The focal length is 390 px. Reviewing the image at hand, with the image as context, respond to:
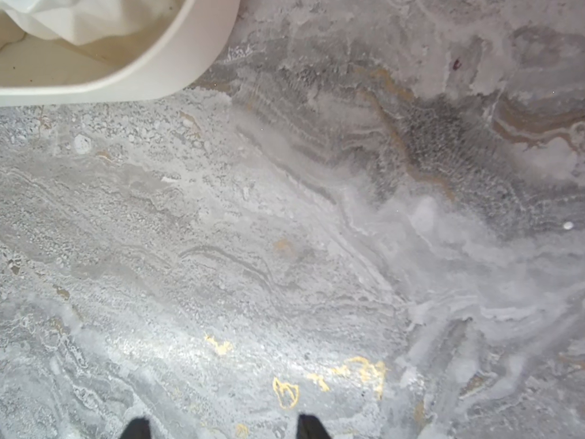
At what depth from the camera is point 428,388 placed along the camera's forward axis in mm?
206

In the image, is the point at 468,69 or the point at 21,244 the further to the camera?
the point at 21,244

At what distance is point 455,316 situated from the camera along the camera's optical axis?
0.20 metres

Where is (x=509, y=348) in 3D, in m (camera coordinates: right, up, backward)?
(0.096, -0.055, -0.201)

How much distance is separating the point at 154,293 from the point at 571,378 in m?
0.20

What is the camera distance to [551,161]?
0.619 feet

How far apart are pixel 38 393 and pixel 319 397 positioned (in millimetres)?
172

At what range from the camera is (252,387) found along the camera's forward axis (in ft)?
0.69

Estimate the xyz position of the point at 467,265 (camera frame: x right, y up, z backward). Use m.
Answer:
(0.077, -0.020, -0.196)

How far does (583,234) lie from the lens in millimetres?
192

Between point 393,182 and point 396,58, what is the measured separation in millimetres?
51

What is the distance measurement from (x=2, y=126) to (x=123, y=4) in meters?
0.13

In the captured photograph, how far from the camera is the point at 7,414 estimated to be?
0.22 metres

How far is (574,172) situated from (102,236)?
8.80 inches

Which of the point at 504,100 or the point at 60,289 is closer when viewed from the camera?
the point at 504,100

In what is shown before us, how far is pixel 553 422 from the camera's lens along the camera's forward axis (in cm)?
20.5

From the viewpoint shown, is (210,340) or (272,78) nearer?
(272,78)

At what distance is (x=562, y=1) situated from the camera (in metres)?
0.18

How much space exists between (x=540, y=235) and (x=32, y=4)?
8.44 inches

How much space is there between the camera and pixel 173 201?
0.20 metres

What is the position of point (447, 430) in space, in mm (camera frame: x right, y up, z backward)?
(72, -96, -208)
